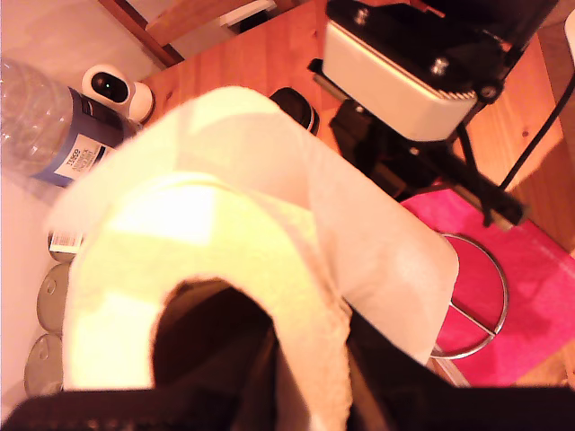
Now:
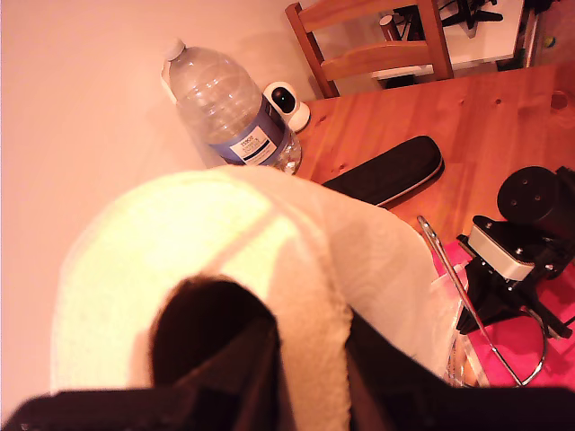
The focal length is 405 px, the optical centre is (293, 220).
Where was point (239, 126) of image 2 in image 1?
[58, 140]
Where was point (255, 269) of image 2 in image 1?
moved
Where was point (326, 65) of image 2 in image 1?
[151, 28]
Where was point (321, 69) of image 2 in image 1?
[148, 35]
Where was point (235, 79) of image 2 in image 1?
[22, 86]
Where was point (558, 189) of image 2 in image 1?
moved
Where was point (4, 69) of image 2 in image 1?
out of view
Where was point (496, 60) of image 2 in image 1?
out of view
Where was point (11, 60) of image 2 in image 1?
out of view
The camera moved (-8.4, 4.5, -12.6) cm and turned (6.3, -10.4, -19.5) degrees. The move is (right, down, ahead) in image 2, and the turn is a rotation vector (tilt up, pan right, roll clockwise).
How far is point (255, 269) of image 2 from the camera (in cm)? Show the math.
In image 1: it moved, so can't triangulate
Depth by eye: about 10.4 cm
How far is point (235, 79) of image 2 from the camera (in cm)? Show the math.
In image 1: (22, 86)
Lens distortion: small
Corrected for the turn = (22, 86) rotated by (-6.3, 10.4, 19.5) degrees = (168, 82)
Shift in x = 168 - 235 = -67 px
Pixels from centre = 168 - 293 = -125 px
Depth = (focal length * move right - pixels from centre * move ahead) / shift = (405 * (-8.4) - (-125) * (-12.6)) / (-67) = (-3402 - 1575) / (-67) = -4977 / (-67) = 74.3 cm
